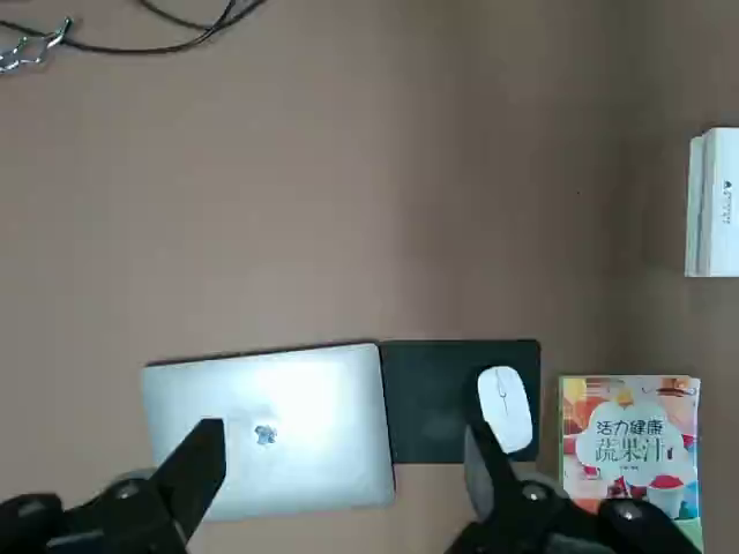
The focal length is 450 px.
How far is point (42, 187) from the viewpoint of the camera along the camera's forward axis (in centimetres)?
55.3

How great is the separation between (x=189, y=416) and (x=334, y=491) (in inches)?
8.19

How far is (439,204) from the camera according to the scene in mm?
557

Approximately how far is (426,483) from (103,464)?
0.424 meters

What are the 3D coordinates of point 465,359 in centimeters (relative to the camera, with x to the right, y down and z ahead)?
(12.0, 9.7, 57.0)

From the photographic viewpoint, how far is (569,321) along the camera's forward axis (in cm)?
57.1

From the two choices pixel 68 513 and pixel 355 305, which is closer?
pixel 68 513

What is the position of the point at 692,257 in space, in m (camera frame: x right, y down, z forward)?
(0.400, -0.032, 0.554)

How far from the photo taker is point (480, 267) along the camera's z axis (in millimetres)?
564

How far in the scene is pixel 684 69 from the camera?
54.6cm

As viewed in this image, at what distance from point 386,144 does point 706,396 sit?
1.735ft

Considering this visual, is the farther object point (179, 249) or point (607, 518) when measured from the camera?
point (179, 249)

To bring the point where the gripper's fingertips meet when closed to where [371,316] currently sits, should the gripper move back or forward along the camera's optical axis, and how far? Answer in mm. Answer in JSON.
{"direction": "forward", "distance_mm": 412}

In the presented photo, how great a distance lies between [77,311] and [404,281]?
16.41 inches

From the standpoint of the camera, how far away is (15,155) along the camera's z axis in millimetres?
550

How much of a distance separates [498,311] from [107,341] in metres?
0.499

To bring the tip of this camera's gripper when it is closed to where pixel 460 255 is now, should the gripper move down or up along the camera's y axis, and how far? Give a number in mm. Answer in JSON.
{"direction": "up", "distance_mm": 85}

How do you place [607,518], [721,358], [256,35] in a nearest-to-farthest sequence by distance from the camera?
[607,518] < [256,35] < [721,358]

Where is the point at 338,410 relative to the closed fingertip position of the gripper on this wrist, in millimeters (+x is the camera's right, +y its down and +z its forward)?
(-33, 110, 410)

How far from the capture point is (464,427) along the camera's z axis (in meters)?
0.577

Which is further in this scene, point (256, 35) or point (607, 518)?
point (256, 35)

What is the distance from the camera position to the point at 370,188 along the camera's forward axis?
55.6cm

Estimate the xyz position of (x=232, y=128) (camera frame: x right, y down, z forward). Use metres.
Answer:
(-0.171, -0.191, 0.549)

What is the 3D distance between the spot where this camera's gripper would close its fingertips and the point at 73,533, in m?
0.083

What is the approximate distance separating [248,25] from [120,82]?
172 mm

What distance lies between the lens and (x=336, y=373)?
0.563 m

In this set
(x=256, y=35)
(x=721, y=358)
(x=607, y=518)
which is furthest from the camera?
(x=721, y=358)
